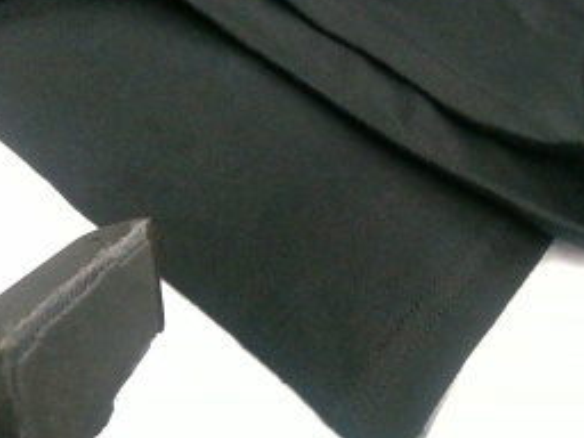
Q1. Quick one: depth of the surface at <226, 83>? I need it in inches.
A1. About 6.7 inches from the camera.

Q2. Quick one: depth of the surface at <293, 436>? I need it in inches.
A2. About 4.5 inches from the camera.

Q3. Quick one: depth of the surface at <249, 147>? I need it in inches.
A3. About 6.1 inches from the camera.

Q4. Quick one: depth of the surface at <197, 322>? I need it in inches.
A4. About 5.0 inches from the camera.

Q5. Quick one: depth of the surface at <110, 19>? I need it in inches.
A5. About 7.1 inches from the camera.

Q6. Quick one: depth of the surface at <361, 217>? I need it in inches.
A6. About 5.7 inches from the camera.

